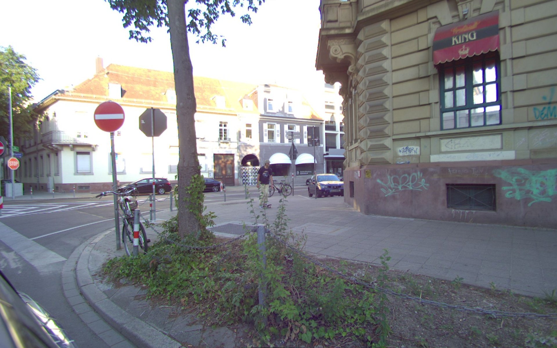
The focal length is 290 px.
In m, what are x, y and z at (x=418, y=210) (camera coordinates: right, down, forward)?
(3.41, 0.85, 6.83)

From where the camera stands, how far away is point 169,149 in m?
30.2

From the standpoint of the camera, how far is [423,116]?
22.6 feet

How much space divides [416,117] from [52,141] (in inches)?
1136

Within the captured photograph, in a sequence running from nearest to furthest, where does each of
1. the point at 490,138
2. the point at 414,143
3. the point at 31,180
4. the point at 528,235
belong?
the point at 528,235, the point at 490,138, the point at 414,143, the point at 31,180

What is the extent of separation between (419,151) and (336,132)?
34.7 meters

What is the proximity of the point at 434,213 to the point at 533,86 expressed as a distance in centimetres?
304

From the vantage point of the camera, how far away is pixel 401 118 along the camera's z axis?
7183mm

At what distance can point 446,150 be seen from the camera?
6538mm

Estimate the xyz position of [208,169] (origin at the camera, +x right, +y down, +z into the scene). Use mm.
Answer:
(-7296, -396, 32077)

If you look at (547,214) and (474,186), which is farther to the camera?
(474,186)

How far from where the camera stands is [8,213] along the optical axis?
12890 mm

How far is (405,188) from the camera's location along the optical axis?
700 centimetres

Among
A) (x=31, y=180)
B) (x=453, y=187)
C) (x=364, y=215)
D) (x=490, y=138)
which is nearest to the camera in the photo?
(x=490, y=138)

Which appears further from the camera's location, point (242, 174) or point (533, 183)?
point (242, 174)

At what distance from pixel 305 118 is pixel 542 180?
110 feet

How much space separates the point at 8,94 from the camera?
23.0m

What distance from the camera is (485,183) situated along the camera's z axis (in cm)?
616

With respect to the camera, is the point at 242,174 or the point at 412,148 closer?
the point at 412,148

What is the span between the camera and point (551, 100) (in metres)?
5.50

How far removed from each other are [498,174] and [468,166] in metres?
0.54

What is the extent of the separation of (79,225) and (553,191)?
11978 millimetres

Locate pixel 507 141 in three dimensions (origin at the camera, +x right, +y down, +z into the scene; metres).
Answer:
(4.72, -0.63, 5.85)
